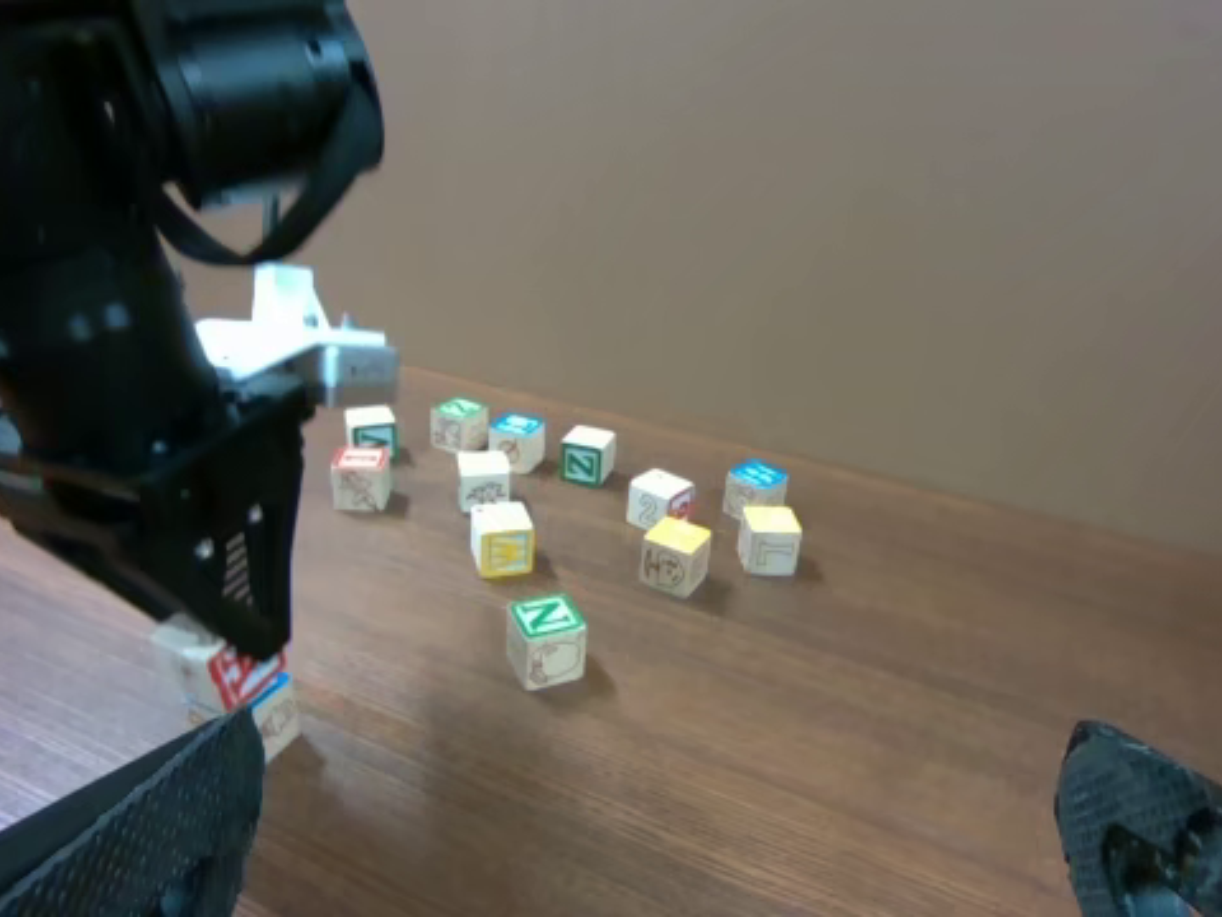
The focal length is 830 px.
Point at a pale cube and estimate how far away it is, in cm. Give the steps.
Pixel: (767, 538)
Edge pixels: (770, 508), (770, 574)
Size in pixels = 574 − 508 = 66 px
Actual size ≈ 3.9 cm
Distance = focal length × actual size ÷ size in pixels = 830 × 3.9 ÷ 66 = 49.0 cm
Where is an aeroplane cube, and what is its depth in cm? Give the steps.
Pixel: (678, 538)
Edge pixels: (667, 591), (684, 522)
Size in pixels = √((684 − 667)² + (591 − 522)²) = 71 px
Actual size ≈ 4.0 cm
Distance = focal length × actual size ÷ size in pixels = 830 × 4.0 ÷ 71 = 46.8 cm
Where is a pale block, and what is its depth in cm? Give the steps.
Pixel: (548, 632)
Edge pixels: (547, 597), (547, 686)
Size in pixels = 686 − 597 = 89 px
Actual size ≈ 4.0 cm
Distance = focal length × actual size ÷ size in pixels = 830 × 4.0 ÷ 89 = 37.3 cm
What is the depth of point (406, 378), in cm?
73.1
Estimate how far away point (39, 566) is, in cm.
43.0
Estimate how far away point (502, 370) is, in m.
0.727
